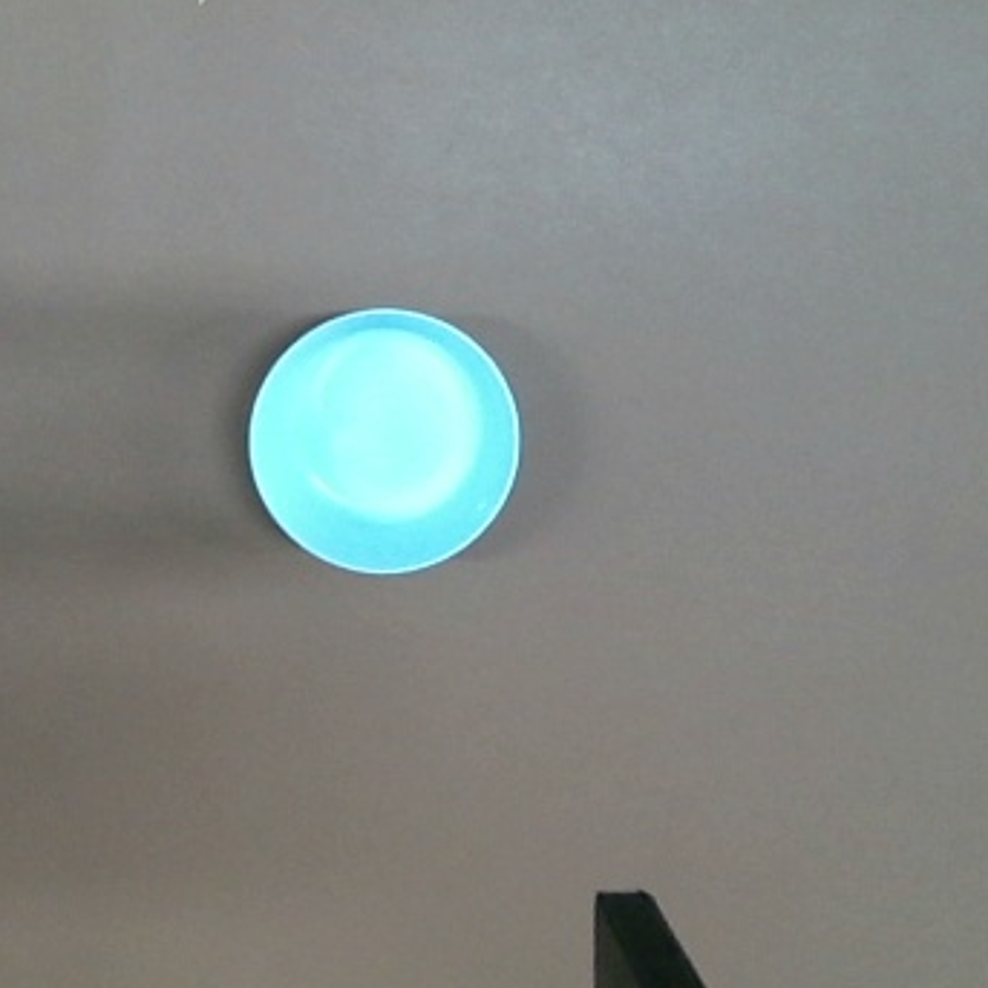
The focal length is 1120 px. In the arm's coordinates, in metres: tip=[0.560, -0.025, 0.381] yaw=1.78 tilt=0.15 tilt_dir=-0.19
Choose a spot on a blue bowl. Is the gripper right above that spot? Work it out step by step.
Blue bowl: at (381, 419)
Spot straight below the gripper: (356, 432)
Gap right in the image ≈ 0.013 m
Gap up in the image ≈ 0.007 m
Image right, in the arm's axes = (cos(yaw), sin(yaw)) = (cos(1.78), sin(1.78)) = (-0.208, 0.978)
Image up, in the arm's axes = (-sin(yaw), cos(yaw)) = (-0.978, -0.208)
Move = gap right × image right + gap up × image up = 0.013 × (-0.208, 0.978) + 0.007 × (-0.978, -0.208) = (-0.010, 0.011) m
Goal = tip + move = (0.560, -0.025) + (-0.010, 0.011) = (0.550, -0.014) m
Distance to move = √((-0.010)² + 0.011²) = 0.015 m
Lined up (within 0.02 m)? 0.015 < 0.02, so yes
